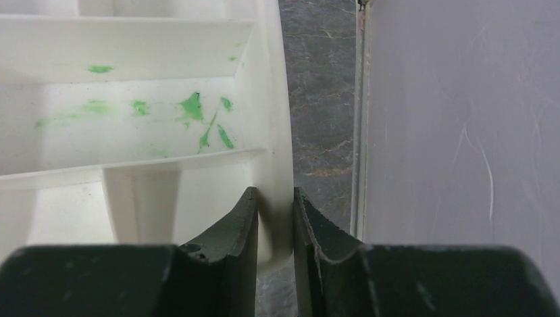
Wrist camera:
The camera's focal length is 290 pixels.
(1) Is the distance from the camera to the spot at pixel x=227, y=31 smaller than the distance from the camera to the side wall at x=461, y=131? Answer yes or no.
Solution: Yes.
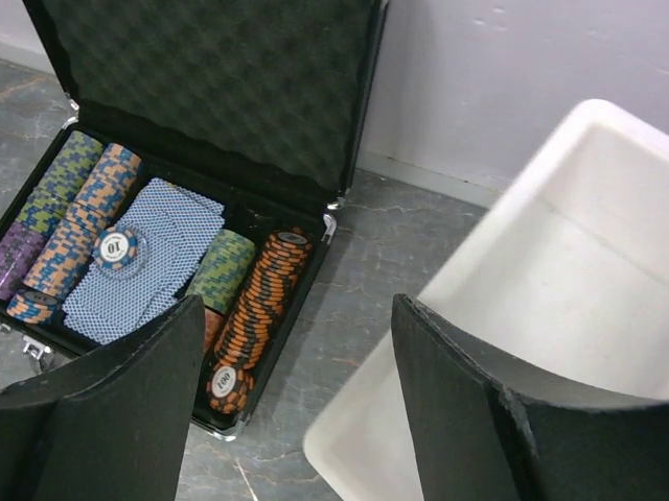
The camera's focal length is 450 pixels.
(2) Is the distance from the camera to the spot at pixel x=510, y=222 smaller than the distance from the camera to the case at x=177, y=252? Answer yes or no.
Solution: Yes.
